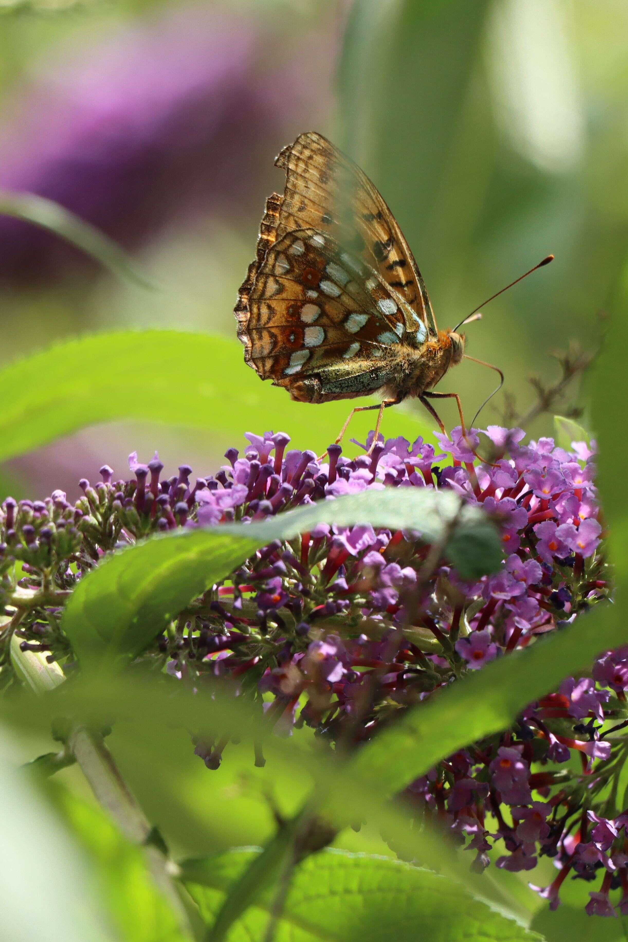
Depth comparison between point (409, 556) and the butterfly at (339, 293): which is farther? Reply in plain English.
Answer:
Comparing point (409, 556) with the butterfly at (339, 293), the object at greater depth is the butterfly at (339, 293).
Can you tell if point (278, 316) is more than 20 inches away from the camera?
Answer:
no
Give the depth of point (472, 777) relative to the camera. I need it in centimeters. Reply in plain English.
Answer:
From the lens, point (472, 777) is about 16 centimeters away.
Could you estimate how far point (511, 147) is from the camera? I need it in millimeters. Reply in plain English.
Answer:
The depth of point (511, 147) is 247 millimeters.
